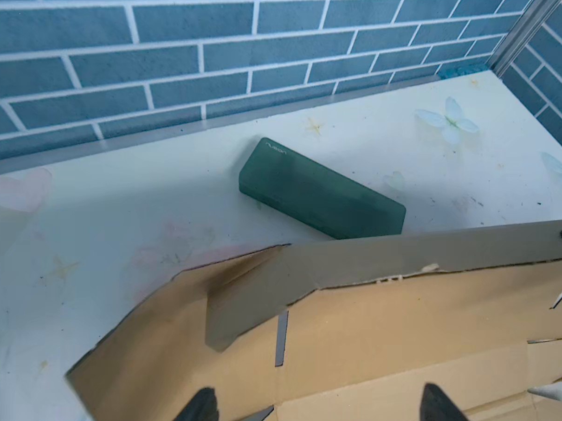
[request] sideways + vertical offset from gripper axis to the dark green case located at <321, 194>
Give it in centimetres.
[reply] right by 1 centimetre / down by 5 centimetres
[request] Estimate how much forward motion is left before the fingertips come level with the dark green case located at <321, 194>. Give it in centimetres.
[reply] approximately 28 centimetres
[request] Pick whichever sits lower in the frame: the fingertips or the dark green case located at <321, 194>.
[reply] the fingertips
